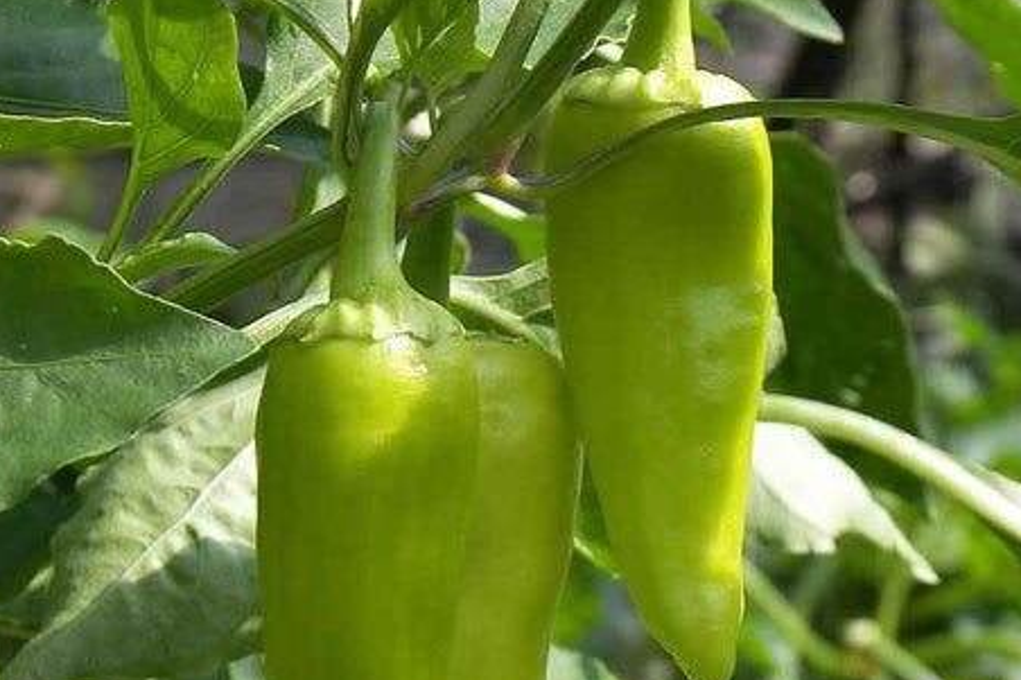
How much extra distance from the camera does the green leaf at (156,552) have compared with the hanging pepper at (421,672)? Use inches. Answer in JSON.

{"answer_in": 3.1}

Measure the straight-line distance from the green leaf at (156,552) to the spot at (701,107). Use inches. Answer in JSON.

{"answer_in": 4.8}

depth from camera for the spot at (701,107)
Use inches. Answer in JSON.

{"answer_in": 19.8}

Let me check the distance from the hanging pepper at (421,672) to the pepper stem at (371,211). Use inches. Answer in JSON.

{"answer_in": 2.7}

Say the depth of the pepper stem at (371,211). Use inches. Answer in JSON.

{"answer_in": 19.1}

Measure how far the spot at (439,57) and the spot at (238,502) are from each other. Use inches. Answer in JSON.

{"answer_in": 3.5}

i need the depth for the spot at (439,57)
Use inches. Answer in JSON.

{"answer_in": 20.9}

